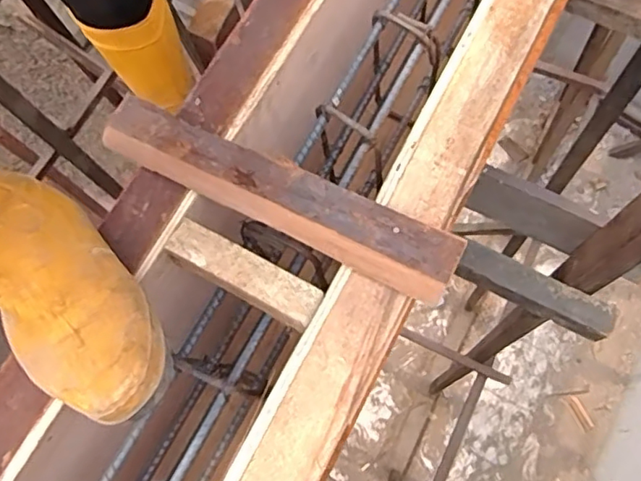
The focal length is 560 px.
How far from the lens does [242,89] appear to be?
0.57 m

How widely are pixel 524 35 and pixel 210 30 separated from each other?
1.367 ft

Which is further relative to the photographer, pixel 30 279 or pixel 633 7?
pixel 633 7

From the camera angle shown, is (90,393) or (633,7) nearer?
(90,393)

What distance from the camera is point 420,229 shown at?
0.50 metres

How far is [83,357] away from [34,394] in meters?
0.08

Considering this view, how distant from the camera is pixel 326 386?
1.592 feet

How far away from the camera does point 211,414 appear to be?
0.54 metres

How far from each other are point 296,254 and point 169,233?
4.85 inches

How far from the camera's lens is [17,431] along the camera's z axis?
49.3cm

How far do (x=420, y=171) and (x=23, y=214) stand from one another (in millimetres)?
342

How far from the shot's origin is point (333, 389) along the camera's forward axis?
0.48 m

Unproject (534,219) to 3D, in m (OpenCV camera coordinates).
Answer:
(0.344, -0.034, 0.885)

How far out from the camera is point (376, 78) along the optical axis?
30.21 inches

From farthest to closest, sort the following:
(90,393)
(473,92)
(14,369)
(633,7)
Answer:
1. (633,7)
2. (473,92)
3. (14,369)
4. (90,393)

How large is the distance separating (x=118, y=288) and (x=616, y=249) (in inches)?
22.80

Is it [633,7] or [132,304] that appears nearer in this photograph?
[132,304]

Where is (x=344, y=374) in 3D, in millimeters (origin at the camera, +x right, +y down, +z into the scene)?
(21, 116, 487)

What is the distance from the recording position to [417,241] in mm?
497

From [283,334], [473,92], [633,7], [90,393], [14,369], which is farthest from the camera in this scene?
[633,7]

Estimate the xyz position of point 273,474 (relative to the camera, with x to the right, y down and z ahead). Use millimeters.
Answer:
(-38, 192, 468)

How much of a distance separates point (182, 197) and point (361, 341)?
21.7 cm

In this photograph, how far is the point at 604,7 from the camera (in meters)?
1.02
